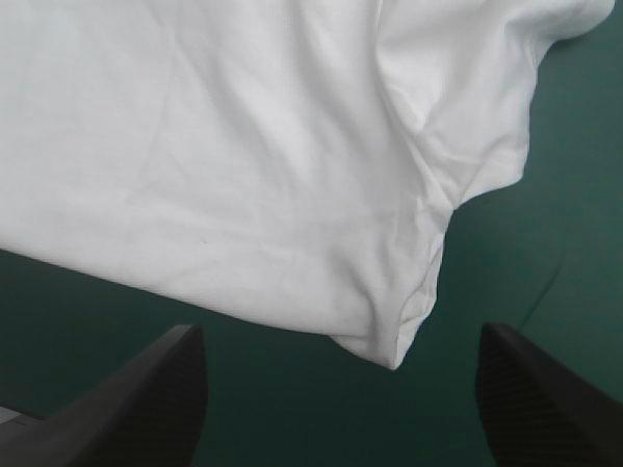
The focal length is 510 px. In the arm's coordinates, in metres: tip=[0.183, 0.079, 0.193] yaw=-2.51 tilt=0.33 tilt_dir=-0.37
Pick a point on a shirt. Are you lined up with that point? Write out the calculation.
Shirt: pixel (261, 156)
Going straight down, the gripper lands at: (376, 279)
Offset right in the picture ≈ -0.056 m
Offset up in the picture ≈ 0.054 m
Picture right, in the arm's axes = (cos(yaw), sin(yaw)) = (cos(-2.51), sin(-2.51)) = (-0.807, -0.590)
Picture up, in the arm's axes = (-sin(yaw), cos(yaw)) = (0.590, -0.807)
Move = offset right * picture right + offset up * picture up = -0.056 * (-0.807, -0.590) + 0.054 * (0.590, -0.807) = (0.077, -0.011) m
New position = tip + move = (0.183, 0.079) + (0.077, -0.011) = (0.260, 0.068) m
Distance to move = sqrt(0.077^2 + (-0.011)^2) = 0.078 m
Lined up (within 0.02 m)? 0.078 >= 0.02, so no
